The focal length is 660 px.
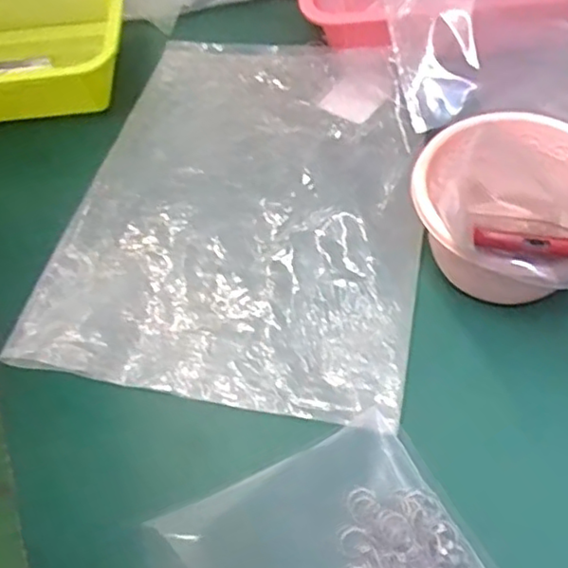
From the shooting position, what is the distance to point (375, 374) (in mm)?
480

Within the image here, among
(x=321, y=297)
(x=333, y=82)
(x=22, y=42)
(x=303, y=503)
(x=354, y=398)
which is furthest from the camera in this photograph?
(x=22, y=42)

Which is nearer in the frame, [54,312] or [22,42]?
[54,312]

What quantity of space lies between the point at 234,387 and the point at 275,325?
6.1 centimetres

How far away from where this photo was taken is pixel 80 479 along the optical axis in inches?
18.87

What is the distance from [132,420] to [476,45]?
0.406 metres

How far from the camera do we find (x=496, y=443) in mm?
468

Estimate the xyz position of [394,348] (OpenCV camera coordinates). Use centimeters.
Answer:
(8.2, 4.8, 48.6)

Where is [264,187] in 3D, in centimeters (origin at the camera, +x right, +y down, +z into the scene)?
(-1.8, -8.8, 60.3)

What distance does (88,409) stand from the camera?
0.492m

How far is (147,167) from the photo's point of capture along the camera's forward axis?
627 mm

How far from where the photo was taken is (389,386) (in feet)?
1.548

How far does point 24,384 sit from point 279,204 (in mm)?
256

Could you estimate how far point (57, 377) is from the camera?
1.652 feet

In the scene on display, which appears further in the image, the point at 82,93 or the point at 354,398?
the point at 82,93

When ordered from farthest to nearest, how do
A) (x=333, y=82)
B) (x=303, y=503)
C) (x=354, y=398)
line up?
(x=333, y=82)
(x=354, y=398)
(x=303, y=503)

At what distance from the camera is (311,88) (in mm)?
656

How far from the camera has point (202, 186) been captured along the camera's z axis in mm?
616

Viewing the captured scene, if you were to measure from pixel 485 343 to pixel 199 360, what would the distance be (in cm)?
21.6

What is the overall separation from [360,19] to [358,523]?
1.523 feet

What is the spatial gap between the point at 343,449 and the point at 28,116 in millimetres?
486

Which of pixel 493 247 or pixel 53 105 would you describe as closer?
pixel 493 247

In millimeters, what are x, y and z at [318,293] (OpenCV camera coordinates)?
(27, 8, 526)
